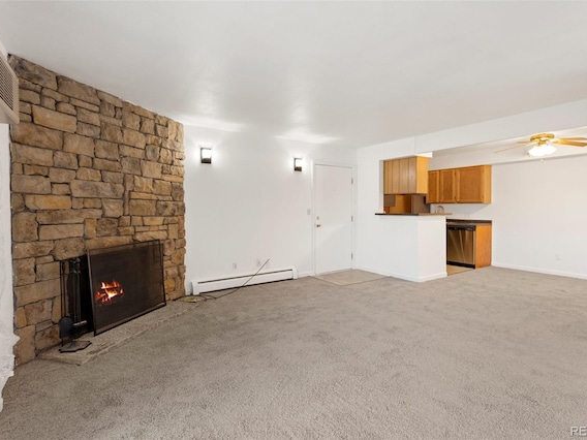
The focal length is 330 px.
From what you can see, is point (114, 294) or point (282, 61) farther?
point (114, 294)

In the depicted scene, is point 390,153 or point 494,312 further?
point 390,153

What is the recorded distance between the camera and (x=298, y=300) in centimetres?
434

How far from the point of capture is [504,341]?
9.46ft

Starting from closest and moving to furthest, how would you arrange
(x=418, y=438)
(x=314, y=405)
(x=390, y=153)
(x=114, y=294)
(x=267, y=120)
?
1. (x=418, y=438)
2. (x=314, y=405)
3. (x=114, y=294)
4. (x=267, y=120)
5. (x=390, y=153)

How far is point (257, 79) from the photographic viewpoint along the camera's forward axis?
2.98m

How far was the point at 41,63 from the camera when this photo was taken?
2.77 meters

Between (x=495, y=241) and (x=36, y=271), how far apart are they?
7.36 metres

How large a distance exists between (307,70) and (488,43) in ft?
4.51

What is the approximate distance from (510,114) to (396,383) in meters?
3.57

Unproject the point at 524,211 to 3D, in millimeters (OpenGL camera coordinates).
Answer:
(4455, 170, -6130)

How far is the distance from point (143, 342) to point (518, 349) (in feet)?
10.8

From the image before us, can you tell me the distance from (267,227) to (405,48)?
3.48 metres

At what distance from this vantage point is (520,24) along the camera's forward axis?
2059mm

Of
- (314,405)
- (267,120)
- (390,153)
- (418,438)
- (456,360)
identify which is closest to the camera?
(418,438)

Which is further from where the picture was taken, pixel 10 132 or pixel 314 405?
pixel 10 132

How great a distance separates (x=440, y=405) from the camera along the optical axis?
198 centimetres

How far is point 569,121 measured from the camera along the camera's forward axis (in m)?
3.52

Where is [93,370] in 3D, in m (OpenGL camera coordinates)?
(-1.50, -1.13, -2.54)

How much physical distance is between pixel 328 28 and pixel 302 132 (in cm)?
291

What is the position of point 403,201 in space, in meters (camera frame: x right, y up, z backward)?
(2.25, 0.37, -6.60)

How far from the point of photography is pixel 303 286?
5.06m

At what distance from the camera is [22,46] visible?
250cm
